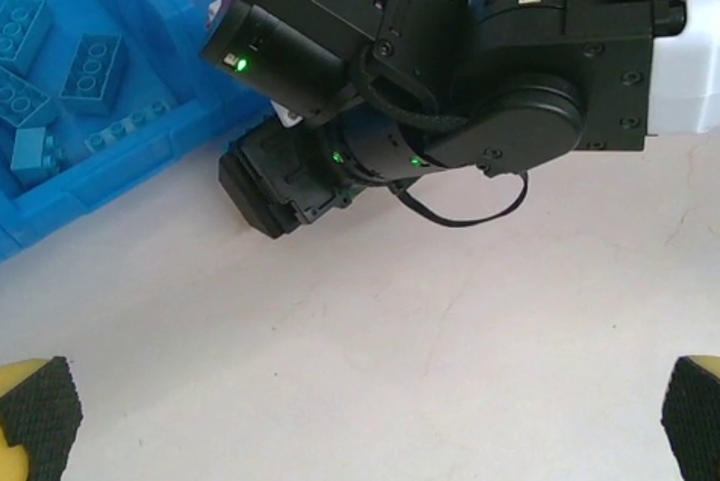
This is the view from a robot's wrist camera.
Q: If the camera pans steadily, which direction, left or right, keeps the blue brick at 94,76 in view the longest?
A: Left.
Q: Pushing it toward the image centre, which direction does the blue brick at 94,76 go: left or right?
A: Right.
